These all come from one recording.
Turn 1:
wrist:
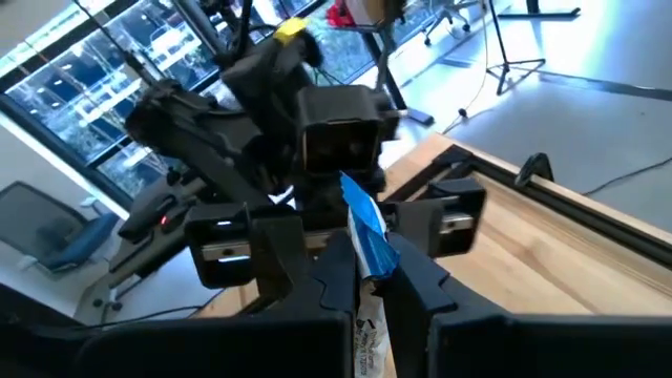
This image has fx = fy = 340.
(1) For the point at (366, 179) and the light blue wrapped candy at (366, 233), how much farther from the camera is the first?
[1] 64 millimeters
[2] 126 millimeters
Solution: 2
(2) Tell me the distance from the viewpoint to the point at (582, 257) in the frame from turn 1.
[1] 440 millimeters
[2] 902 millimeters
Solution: 1
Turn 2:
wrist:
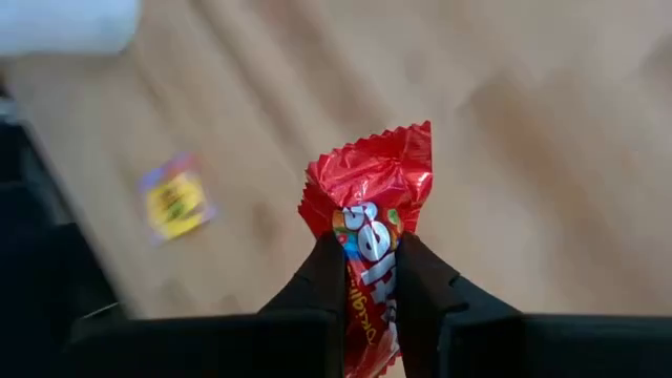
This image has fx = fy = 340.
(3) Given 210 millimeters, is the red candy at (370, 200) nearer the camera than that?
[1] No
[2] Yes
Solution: 2
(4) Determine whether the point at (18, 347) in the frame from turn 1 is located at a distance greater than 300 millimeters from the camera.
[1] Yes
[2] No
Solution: 1
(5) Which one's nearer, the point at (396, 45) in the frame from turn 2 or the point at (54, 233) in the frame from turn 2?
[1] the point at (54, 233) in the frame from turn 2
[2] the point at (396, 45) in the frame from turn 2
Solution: 2
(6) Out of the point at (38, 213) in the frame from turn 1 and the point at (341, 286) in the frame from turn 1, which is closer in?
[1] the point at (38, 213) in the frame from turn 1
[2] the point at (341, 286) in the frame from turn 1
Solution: 2
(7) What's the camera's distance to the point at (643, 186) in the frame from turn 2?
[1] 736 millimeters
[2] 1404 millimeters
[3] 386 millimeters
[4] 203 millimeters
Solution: 4
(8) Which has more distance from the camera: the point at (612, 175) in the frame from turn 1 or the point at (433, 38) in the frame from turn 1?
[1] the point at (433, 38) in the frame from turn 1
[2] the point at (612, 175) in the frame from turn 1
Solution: 1
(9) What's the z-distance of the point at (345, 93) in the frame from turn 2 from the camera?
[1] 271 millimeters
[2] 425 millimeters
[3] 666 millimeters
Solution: 1
